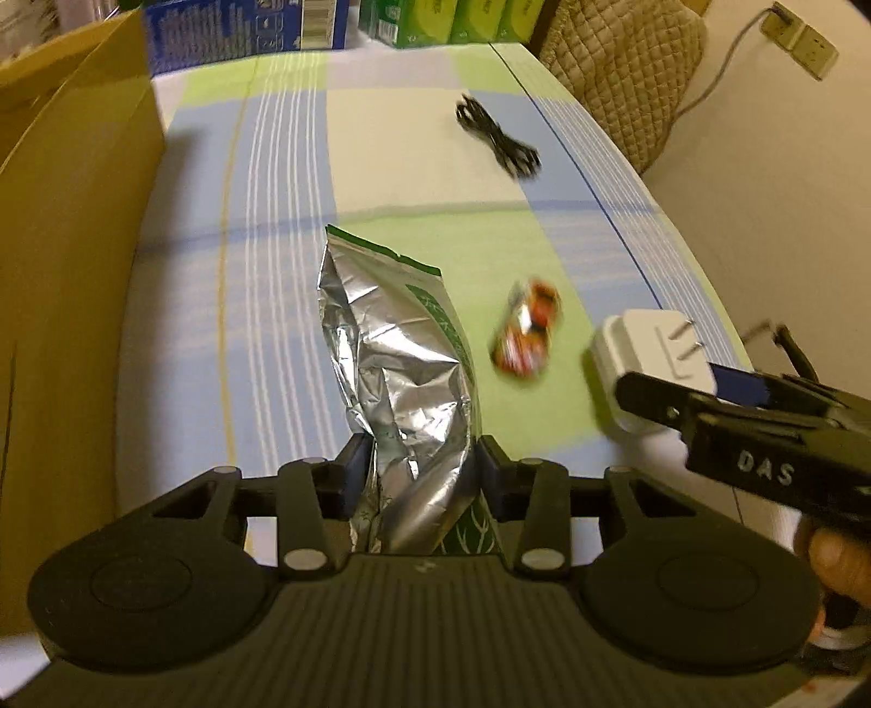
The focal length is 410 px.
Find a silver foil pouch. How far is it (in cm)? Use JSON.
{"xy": [397, 345], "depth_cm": 14.9}
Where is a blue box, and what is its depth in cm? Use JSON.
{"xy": [189, 32], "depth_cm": 27.1}
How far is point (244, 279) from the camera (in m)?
0.220
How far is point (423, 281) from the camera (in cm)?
18.1
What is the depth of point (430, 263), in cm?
24.9
